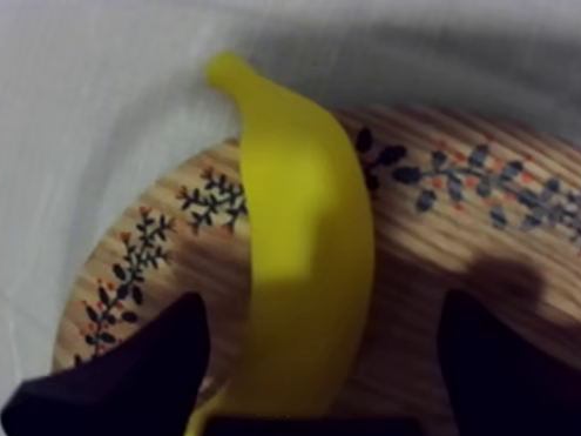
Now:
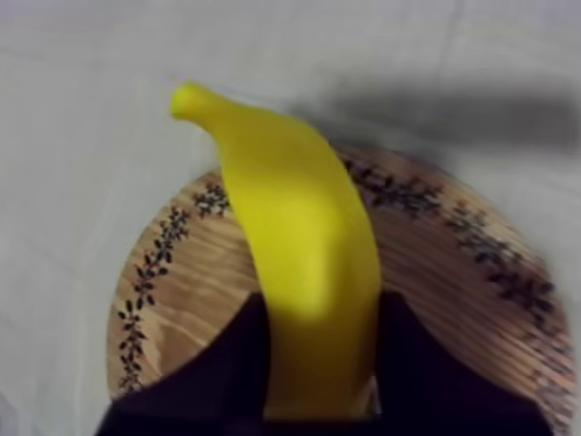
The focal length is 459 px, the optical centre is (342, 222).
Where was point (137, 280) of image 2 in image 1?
[89, 326]
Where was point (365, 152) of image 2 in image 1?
[513, 132]
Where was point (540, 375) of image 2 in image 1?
out of view
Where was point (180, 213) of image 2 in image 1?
[156, 221]
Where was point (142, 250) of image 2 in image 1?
[94, 280]
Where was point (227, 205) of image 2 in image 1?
[241, 210]
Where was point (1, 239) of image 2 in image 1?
out of view
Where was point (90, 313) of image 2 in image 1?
[27, 359]
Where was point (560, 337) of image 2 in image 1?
out of view
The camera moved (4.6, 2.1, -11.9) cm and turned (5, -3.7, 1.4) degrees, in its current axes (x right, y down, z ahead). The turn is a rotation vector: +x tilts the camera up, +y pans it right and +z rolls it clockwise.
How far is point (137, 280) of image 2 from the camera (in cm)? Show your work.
Same point in image 1: (89, 326)
Lens distortion: too large to triangulate
Depth ≈ 28.5 cm
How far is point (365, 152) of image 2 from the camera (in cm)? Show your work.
Same point in image 1: (513, 132)
Lens distortion: too large to triangulate
Depth ≈ 24.5 cm
